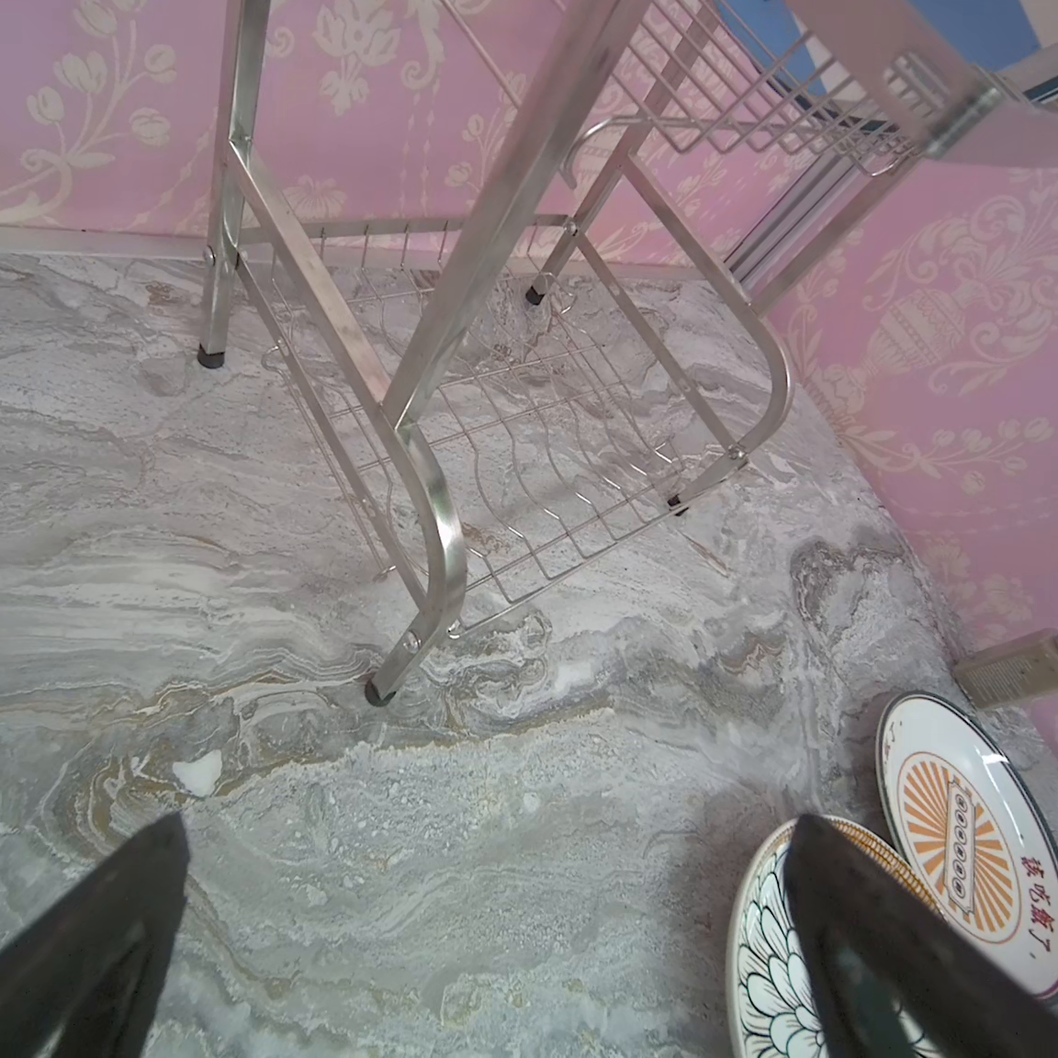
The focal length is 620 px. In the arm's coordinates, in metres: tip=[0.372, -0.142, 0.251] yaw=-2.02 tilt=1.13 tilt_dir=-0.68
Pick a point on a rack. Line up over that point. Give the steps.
Rack: at (544, 428)
Where the gripper would land: (244, 925)
Error right in the picture ~ 0.172 m
Error up in the picture ~ 0.326 m
Picture right, in the arm's axes = (cos(yaw), sin(yaw)) = (cos(-2.02), sin(-2.02)) = (-0.434, -0.901)
Picture up, in the arm's axes = (-sin(yaw), cos(yaw)) = (0.901, -0.434)
Move = error right * picture right + error up * picture up = 0.172 * (-0.434, -0.901) + 0.326 * (0.901, -0.434) = (0.219, -0.296) m
Target = tip + move = (0.372, -0.142) + (0.219, -0.296) = (0.591, -0.438) m
Length of the move = sqrt(0.219**2 + (-0.296)**2) = 0.368 m
Lined up before the move (within 0.02 m)? 0.368 >= 0.02, so no
